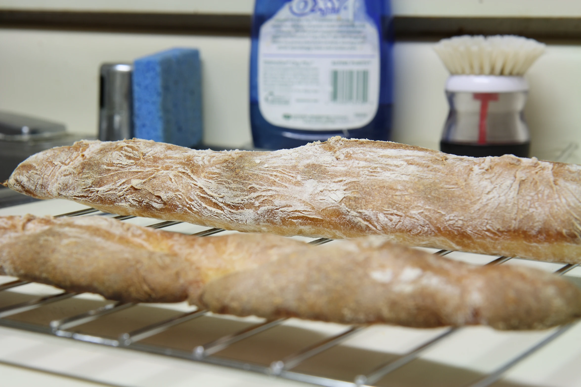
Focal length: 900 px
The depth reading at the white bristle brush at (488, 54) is 21.9 in.
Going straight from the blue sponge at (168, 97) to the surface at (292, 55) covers 4.2 in.
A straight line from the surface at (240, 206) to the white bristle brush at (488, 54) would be 7.8 in long.
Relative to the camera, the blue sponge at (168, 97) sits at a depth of 26.8 in.
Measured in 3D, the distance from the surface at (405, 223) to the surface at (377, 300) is 3.7 in.
